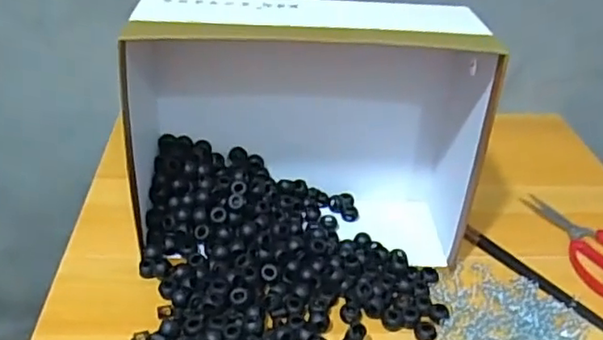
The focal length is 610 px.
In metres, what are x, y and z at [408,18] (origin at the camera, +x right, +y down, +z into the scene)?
(0.091, -0.127, 0.515)

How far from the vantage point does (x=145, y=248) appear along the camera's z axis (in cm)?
54.1

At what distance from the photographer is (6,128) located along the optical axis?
78.5 centimetres

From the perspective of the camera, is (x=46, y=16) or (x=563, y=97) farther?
(x=563, y=97)

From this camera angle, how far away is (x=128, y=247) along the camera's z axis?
56.0cm

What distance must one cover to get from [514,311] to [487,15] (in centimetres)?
40.2

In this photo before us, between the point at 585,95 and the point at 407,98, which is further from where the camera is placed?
the point at 585,95

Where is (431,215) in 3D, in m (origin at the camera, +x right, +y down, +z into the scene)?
(0.135, 0.047, 0.631)

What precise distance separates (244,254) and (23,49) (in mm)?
399

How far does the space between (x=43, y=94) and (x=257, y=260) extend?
0.395 meters

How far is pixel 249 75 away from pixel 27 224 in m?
0.474

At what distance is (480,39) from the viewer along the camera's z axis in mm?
485

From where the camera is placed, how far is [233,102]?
1.948 ft

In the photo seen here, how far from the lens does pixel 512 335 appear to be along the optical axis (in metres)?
0.495

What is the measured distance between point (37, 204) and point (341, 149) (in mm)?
466

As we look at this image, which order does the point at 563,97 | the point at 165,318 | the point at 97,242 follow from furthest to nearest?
1. the point at 563,97
2. the point at 97,242
3. the point at 165,318

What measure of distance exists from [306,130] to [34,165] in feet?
1.346

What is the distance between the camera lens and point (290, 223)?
58.6 centimetres

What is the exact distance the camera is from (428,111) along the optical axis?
0.594 metres

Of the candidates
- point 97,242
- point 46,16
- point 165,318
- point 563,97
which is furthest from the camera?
point 563,97

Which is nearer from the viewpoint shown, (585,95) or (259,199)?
(259,199)

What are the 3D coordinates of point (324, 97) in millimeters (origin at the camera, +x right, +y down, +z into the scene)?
(23, -71, 600)

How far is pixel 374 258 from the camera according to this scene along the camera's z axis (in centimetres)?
55.3
